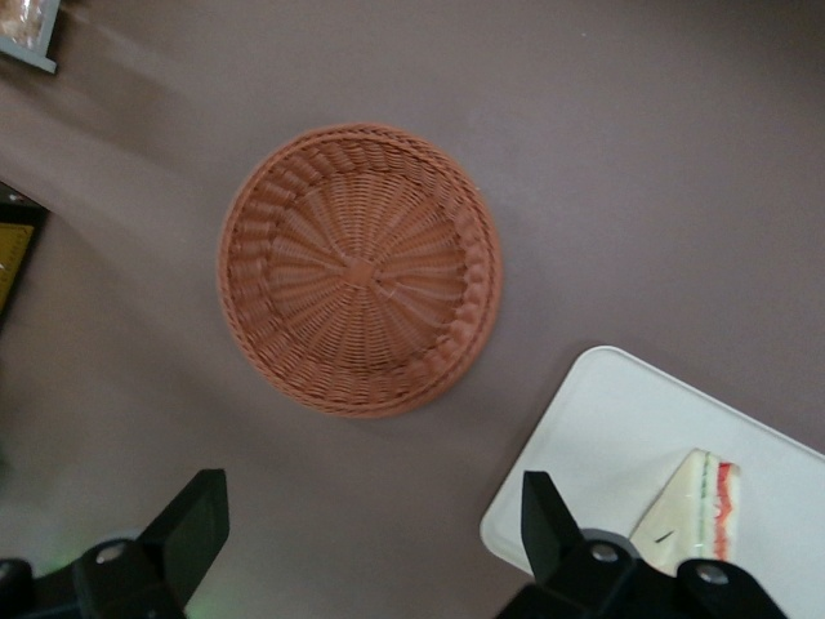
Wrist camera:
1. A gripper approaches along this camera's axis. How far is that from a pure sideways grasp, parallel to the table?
Roughly 80 deg.
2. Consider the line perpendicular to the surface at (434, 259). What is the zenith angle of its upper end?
Roughly 2 deg.
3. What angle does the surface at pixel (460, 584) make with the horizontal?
Roughly 0 deg.
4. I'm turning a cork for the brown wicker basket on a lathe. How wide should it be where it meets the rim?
Roughly 0.274 metres.
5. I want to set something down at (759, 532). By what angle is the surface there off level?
Roughly 1 deg.
